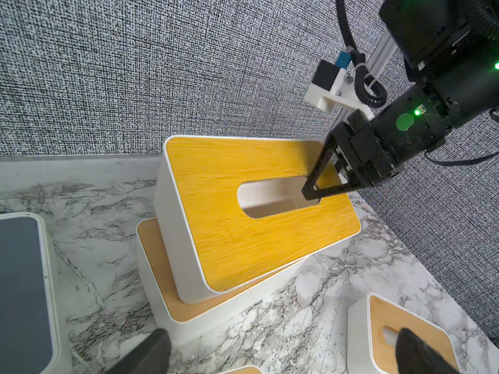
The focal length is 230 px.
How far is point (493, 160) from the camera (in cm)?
54.5
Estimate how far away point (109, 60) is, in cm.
37.1
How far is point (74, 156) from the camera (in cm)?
40.2
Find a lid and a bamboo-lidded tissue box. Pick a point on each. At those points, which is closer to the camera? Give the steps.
Lid: pixel (9, 276), depth ≈ 22.1 cm
Bamboo-lidded tissue box: pixel (240, 223), depth ≈ 19.9 cm
Comparison: 19.9 < 22.1
Closer: bamboo-lidded tissue box
